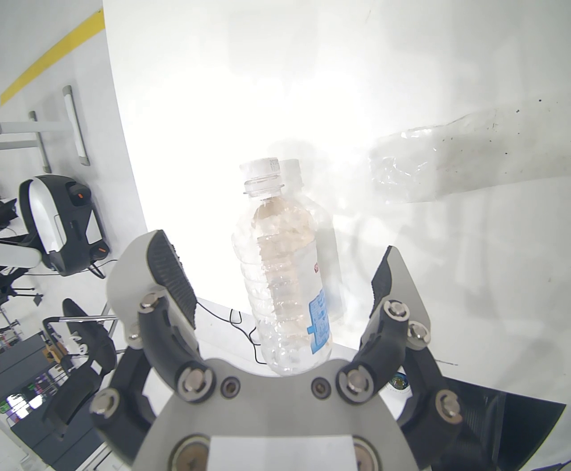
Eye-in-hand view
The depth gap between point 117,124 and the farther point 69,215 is 0.21 m.
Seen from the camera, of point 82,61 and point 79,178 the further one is point 79,178.
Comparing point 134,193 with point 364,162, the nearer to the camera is point 364,162.
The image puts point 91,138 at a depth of 1.22 m.
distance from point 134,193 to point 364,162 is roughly 1.40 m
